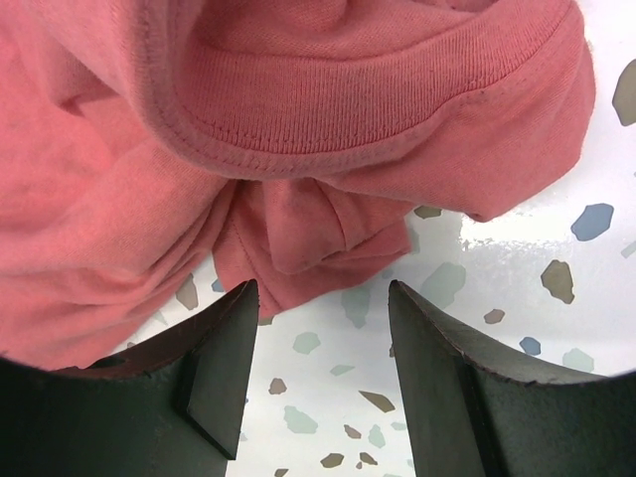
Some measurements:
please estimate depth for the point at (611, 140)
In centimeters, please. 13.6 centimetres
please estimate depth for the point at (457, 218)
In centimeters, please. 15.5 centimetres
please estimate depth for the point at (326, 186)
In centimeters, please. 13.9 centimetres
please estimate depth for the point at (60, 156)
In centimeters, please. 17.0 centimetres
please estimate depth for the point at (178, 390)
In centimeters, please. 7.1 centimetres
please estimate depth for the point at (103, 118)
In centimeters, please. 15.1 centimetres
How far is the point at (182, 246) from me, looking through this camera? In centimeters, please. 14.4 centimetres
